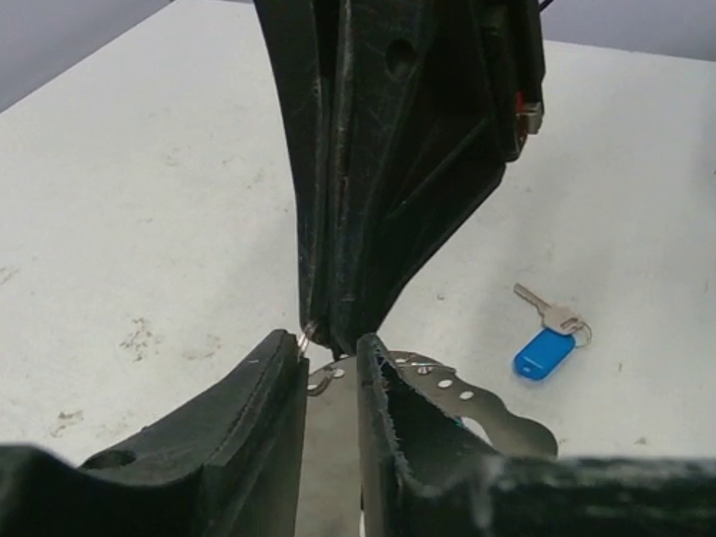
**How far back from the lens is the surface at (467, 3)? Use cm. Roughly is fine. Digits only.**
16

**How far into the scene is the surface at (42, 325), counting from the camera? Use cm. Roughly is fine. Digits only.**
43

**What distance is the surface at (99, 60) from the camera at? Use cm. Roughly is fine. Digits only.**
73

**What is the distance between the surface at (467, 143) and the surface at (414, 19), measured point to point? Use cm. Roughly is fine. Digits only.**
5

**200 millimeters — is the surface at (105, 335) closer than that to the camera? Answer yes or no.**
no

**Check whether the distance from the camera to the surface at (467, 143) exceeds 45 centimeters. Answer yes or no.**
no

